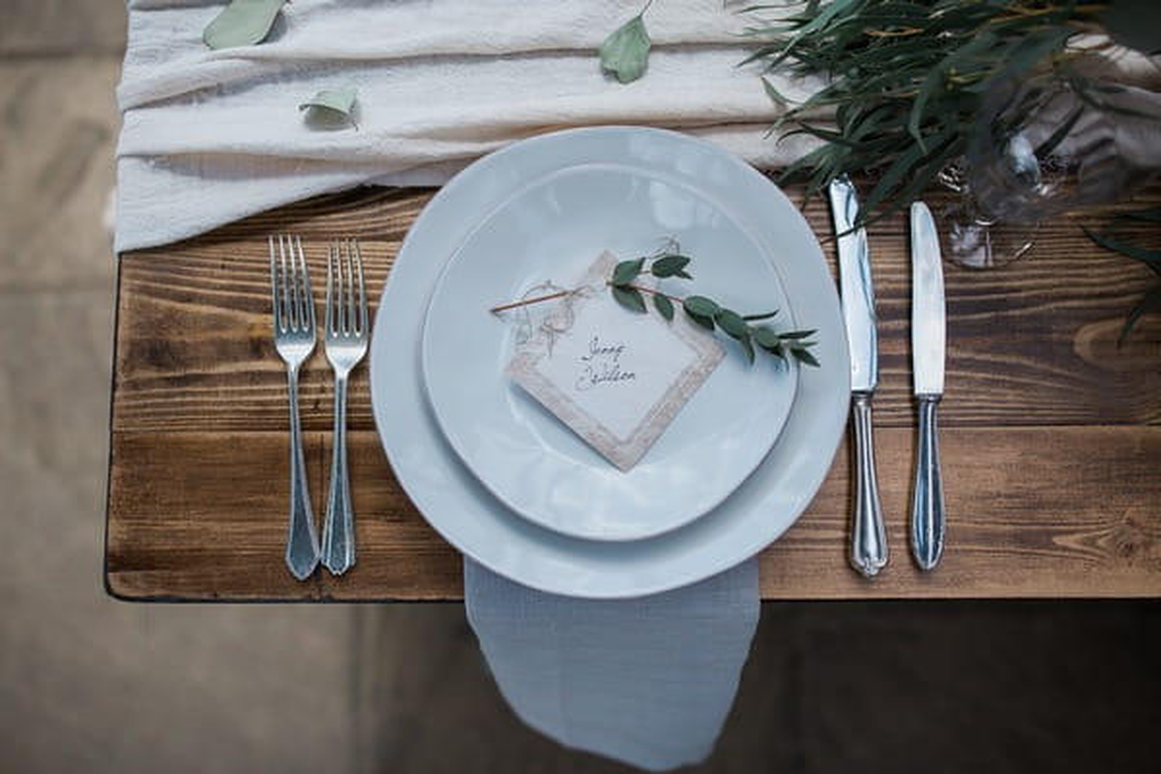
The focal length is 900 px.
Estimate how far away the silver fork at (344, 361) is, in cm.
63.2
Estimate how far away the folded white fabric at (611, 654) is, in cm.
64.3
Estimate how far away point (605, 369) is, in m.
0.588
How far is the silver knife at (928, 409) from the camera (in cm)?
62.9
